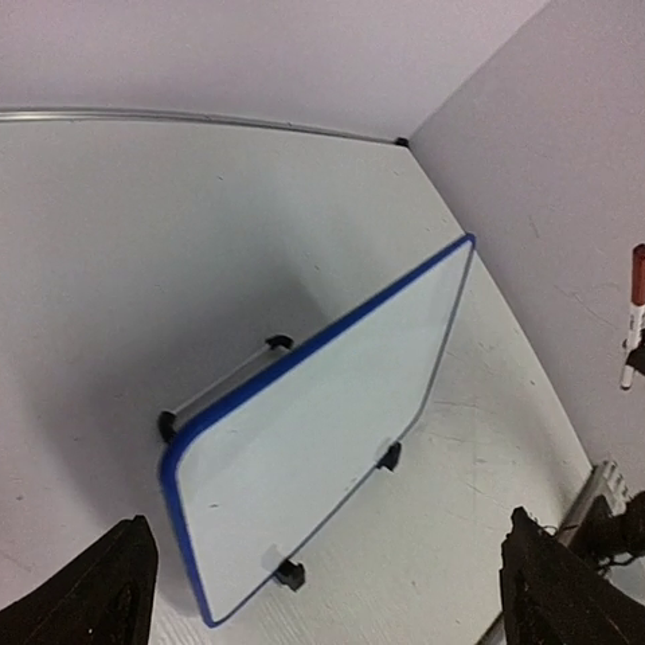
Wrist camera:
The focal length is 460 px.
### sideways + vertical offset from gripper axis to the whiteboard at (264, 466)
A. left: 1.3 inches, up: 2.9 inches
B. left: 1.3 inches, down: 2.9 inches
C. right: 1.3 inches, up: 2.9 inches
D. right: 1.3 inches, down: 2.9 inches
B

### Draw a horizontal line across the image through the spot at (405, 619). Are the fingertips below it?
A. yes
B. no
B

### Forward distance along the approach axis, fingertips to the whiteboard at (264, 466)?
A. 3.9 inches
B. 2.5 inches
A

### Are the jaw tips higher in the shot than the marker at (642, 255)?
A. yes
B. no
B

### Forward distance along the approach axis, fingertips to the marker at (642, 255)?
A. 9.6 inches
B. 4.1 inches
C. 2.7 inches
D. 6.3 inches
D

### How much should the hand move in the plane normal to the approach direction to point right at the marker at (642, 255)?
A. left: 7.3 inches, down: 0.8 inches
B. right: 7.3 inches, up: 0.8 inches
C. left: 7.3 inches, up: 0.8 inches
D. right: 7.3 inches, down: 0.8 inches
B

